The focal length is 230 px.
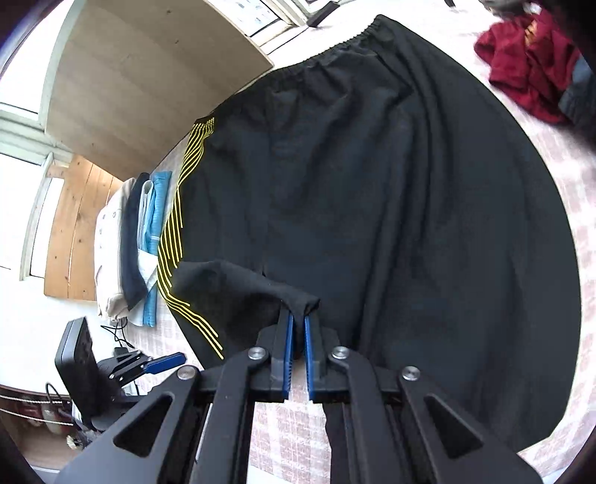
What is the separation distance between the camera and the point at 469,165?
12.9 centimetres

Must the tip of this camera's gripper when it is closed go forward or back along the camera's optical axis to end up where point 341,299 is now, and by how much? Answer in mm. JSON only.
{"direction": "forward", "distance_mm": 33}

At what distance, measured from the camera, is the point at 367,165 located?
0.175 meters

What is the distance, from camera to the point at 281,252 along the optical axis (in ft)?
0.650

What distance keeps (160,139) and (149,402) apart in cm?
49.5

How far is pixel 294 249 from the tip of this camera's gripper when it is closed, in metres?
0.073

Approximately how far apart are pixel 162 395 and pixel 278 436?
191mm

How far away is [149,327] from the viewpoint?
360mm

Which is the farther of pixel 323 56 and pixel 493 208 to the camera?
pixel 323 56

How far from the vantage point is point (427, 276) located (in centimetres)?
13.8

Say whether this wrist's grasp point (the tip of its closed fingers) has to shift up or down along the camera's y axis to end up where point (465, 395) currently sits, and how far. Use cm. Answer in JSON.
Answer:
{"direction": "down", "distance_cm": 6.2}

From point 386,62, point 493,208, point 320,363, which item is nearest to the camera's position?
point 320,363

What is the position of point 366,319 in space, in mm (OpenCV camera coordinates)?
(49, 49, 152)

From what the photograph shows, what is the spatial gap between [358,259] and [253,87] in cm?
26.1

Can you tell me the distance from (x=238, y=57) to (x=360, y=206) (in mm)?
295

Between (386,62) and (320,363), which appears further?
(386,62)

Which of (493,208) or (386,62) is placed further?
(386,62)

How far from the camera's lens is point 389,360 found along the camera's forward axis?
138mm

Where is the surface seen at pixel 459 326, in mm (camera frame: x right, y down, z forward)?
(105, 50, 116)

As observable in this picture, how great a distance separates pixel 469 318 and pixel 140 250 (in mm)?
442

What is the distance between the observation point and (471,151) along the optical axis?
0.128m

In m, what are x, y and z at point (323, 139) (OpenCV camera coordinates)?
(0.024, -0.102, 0.197)

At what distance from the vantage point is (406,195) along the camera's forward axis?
0.152m

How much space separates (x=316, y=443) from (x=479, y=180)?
25.8 cm

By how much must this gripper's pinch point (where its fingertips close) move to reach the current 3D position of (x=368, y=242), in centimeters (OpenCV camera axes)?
(5.1, -4.1, 3.4)

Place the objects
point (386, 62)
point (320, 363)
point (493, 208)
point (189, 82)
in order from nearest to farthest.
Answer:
1. point (320, 363)
2. point (493, 208)
3. point (386, 62)
4. point (189, 82)

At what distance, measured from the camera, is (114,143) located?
1.172 ft
